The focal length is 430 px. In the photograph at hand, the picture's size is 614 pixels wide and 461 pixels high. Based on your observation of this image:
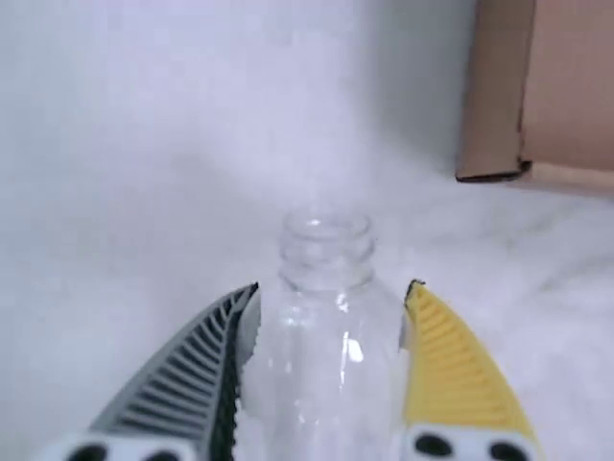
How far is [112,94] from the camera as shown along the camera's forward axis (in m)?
0.15

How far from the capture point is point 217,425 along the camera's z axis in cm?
8.0

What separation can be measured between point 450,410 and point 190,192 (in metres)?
0.11

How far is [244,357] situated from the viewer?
4.19 inches

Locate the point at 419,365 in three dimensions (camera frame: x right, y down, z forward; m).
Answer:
(0.024, 0.029, 0.095)

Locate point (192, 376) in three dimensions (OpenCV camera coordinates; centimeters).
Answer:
(-2.4, 3.0, 9.0)

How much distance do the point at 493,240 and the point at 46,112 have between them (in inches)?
6.58

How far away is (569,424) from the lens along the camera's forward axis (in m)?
0.16

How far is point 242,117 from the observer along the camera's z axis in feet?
0.50

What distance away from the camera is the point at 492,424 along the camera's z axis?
0.08 m

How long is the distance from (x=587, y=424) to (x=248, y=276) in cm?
13.8

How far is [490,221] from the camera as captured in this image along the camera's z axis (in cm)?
15.5

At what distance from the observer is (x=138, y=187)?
0.519ft

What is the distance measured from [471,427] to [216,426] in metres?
0.05

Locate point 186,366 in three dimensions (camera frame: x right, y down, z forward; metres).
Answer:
(-0.026, 0.029, 0.093)

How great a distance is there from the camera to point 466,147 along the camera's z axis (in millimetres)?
144

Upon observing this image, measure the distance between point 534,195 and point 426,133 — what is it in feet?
0.14

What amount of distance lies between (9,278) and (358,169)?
137mm
